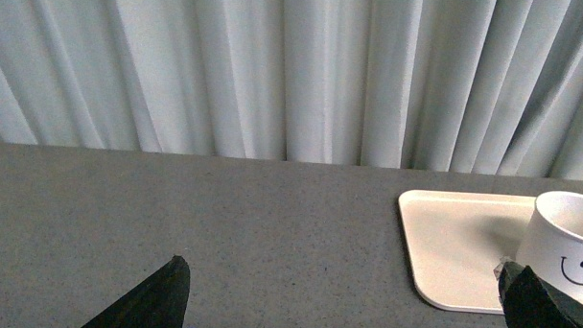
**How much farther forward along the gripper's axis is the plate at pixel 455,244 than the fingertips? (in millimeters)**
311 mm

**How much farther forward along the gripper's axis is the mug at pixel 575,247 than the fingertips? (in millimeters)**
204 mm

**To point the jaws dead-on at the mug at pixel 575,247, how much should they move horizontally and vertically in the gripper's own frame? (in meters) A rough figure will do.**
Right 0.25 m, down 0.16 m

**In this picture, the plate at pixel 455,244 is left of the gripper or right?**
Right

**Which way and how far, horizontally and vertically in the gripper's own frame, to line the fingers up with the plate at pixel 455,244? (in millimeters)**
Right 183 mm, down 234 mm

